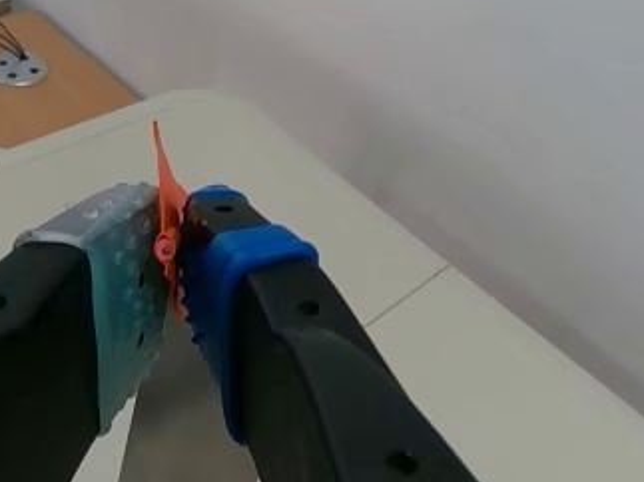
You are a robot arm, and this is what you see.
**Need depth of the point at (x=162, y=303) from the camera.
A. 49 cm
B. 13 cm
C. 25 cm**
B

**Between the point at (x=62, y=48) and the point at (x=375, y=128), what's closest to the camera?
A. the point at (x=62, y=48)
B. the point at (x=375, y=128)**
B

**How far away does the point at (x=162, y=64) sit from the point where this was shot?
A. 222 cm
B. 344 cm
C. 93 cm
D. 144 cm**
C

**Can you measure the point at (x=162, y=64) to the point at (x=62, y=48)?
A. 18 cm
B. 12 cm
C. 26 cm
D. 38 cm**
A

